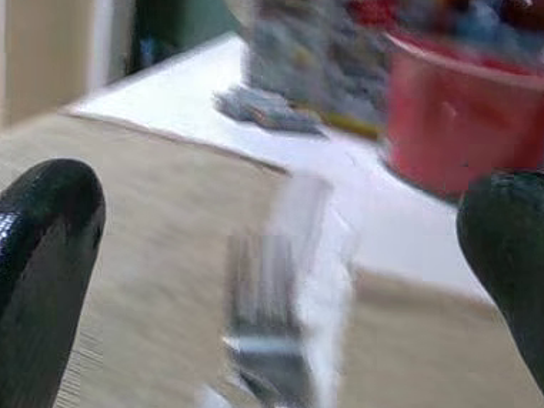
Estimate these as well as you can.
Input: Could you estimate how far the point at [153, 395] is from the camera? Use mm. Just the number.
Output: 176
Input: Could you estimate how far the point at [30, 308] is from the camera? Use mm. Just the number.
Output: 69
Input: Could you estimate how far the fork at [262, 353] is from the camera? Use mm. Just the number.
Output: 201
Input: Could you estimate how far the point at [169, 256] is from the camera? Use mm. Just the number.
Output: 243
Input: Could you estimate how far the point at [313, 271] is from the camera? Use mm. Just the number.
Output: 255
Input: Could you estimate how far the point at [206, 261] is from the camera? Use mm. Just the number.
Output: 245
